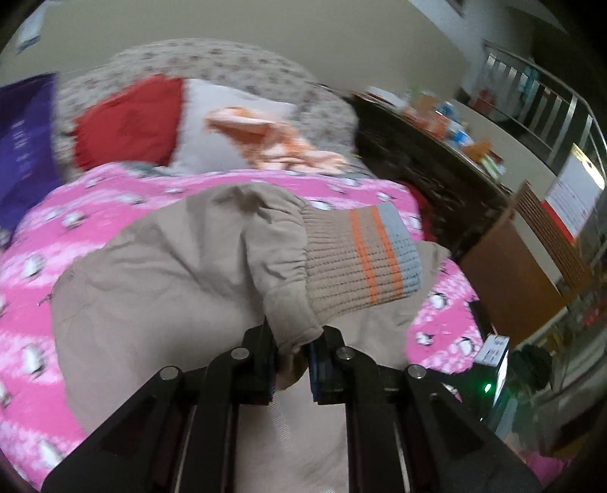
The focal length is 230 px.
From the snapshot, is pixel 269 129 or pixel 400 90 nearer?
pixel 269 129

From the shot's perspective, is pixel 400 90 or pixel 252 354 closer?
pixel 252 354

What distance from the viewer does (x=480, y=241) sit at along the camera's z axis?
1.889 feet

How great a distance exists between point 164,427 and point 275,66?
39.26 inches

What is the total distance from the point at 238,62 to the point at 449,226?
1.031 metres

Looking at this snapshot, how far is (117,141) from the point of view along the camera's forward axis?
498mm

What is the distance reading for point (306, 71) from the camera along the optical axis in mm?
778

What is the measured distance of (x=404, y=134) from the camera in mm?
903

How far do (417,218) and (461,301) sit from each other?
0.318 meters

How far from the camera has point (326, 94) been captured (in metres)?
0.882

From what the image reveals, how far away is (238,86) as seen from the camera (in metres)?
0.685

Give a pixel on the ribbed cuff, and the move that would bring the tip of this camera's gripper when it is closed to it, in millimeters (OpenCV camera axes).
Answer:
(364,261), offset (34, -29, -26)

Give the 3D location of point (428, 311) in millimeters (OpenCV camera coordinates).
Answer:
(300, 139, 438)

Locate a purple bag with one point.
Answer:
[22,140]

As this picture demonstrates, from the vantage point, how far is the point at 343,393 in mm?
69

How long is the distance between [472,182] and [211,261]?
0.938 m

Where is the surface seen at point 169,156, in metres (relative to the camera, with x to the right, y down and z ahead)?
(-0.393, -0.295, 0.634)

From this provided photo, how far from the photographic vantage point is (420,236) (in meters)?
0.661

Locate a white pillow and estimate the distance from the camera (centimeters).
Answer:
(203, 142), 62.6 centimeters

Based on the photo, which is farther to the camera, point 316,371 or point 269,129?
point 269,129
